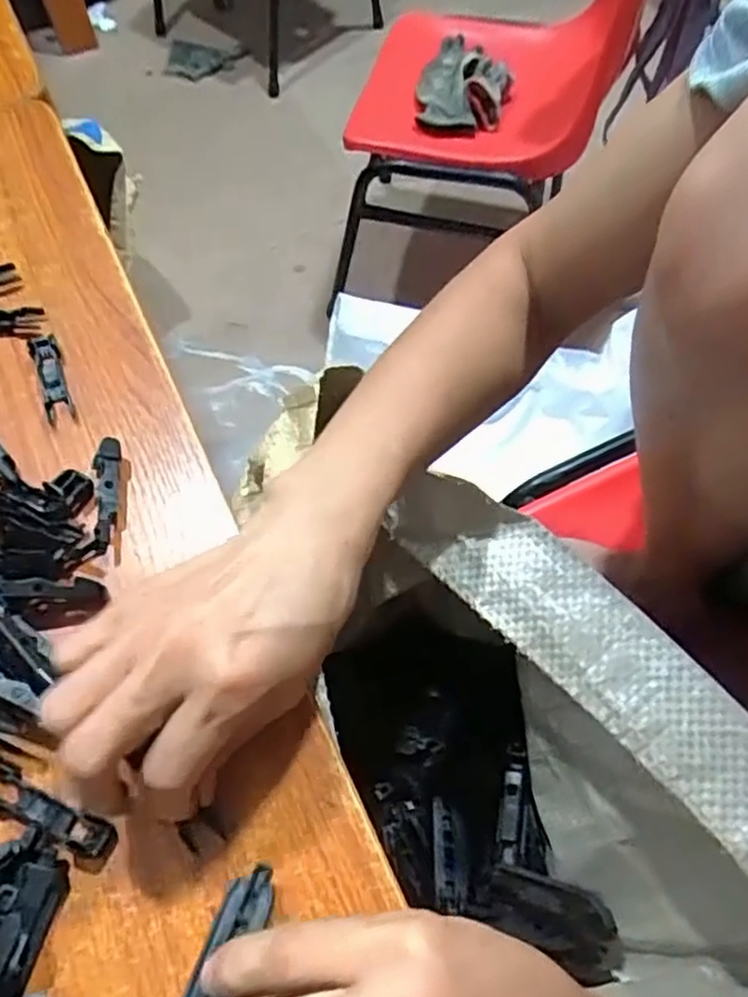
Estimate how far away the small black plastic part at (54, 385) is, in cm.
36.5
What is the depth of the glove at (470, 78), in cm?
102.7
